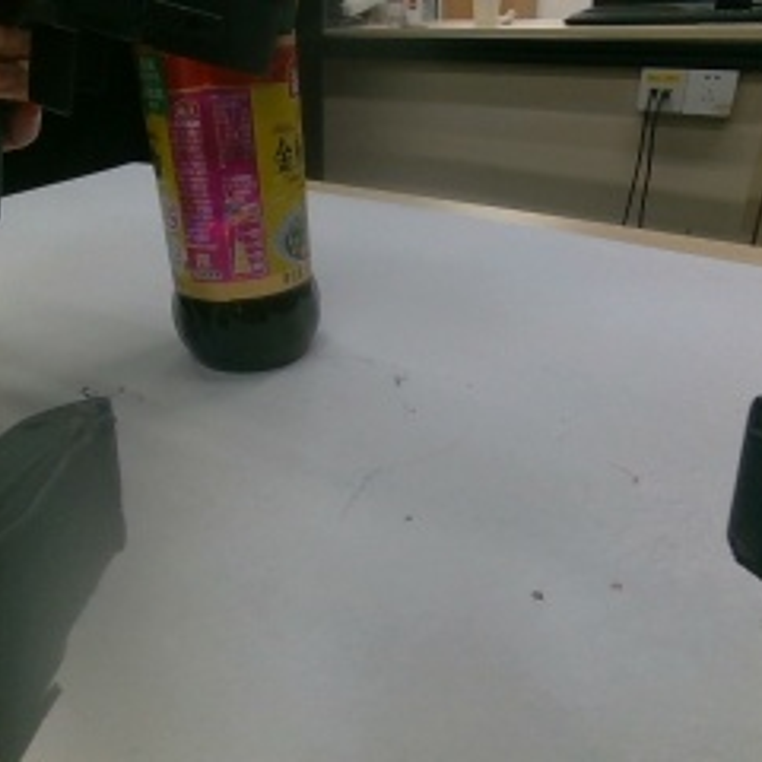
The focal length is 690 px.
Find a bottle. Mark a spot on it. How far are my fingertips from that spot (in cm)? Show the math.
Where the fingertips would meet: pixel (418, 420), depth ≈ 11.2 cm
Bottle: pixel (223, 115), depth ≈ 24.4 cm
Forward = object depth - fingertip depth = 24.4 - 11.2 = 13.2 cm
Right of the fingertips ≈ -5.8 cm
Down from the fingertips ≈ -10.0 cm
Total distance = √(forward² + right² + down²) = √(13.2² + (-5.8)² + (-10.0)²) = 17.5 cm
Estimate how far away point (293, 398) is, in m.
0.280
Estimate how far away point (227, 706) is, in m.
0.157
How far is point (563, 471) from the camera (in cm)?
23.2
